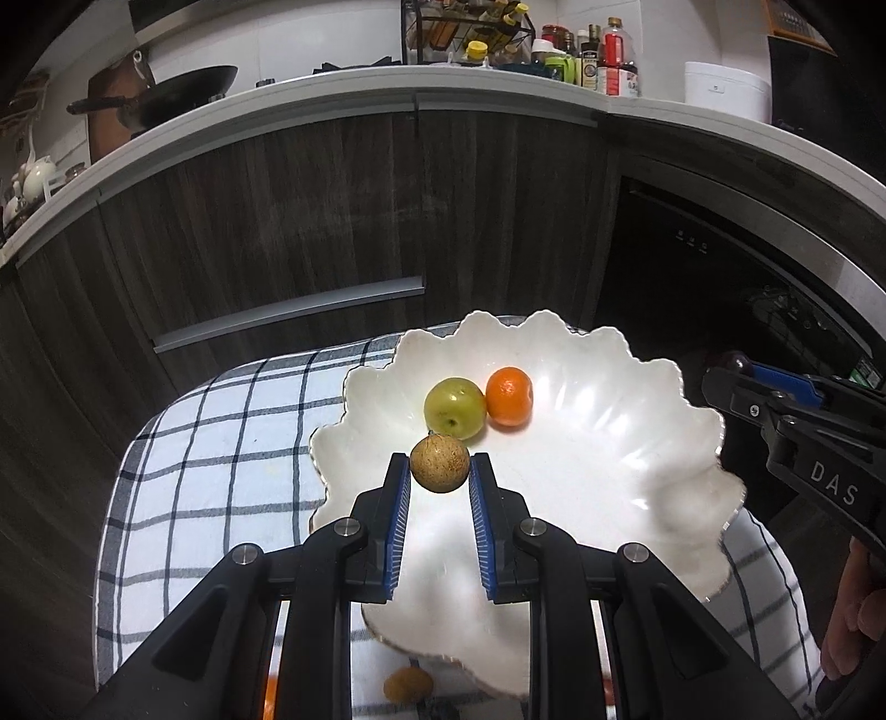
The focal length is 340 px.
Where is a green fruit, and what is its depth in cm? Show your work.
Location: (453, 403)
Endpoints: (425, 398), (485, 415)
Apparent size = √((485 - 425)² + (415 - 398)²) = 62 px
Actual size ≈ 4.6 cm
Distance from the camera = focal length · actual size / apparent size = 340 · 4.6 / 62 = 25.2 cm
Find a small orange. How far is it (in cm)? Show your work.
Location: (509, 386)
Endpoints: (509, 366), (509, 426)
Apparent size = 426 - 366 = 60 px
Actual size ≈ 4.7 cm
Distance from the camera = focal length · actual size / apparent size = 340 · 4.7 / 60 = 26.6 cm
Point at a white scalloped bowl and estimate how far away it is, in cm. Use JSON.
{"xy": [616, 461], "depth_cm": 24.2}
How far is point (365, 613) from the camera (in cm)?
12.3
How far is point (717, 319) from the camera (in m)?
0.404
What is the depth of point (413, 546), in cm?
20.0
